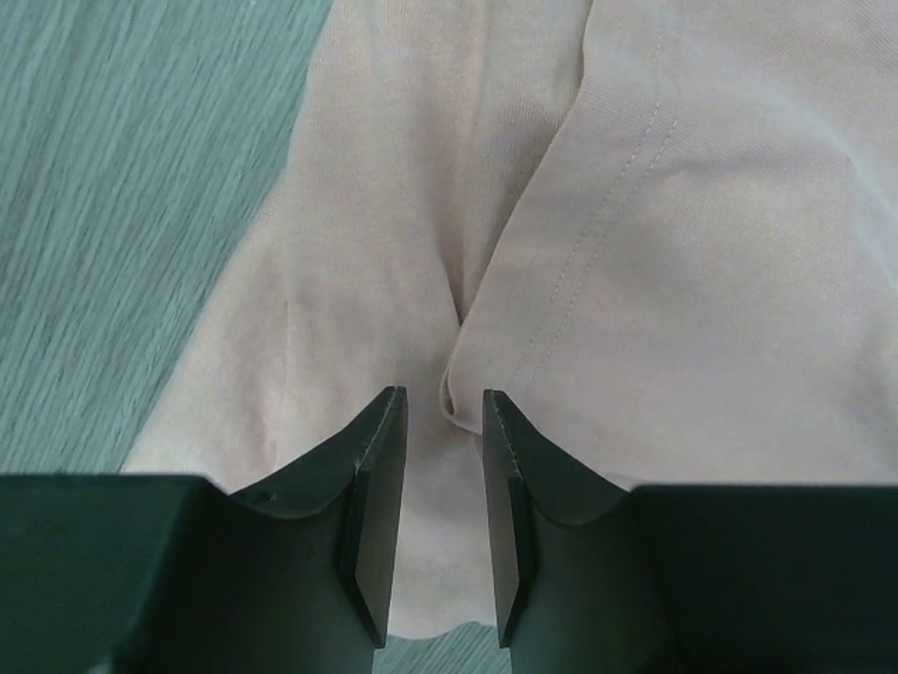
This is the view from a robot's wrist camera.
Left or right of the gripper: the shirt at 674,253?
Right.
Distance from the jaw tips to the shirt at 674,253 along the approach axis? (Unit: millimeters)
37 mm.
